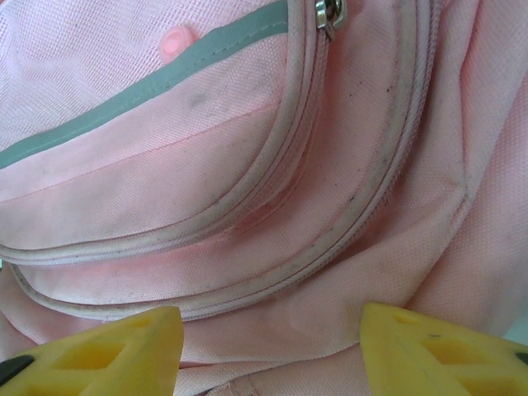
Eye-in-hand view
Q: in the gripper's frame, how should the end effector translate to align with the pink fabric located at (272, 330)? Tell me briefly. Roughly 0.1 cm to the right and 0.9 cm down.
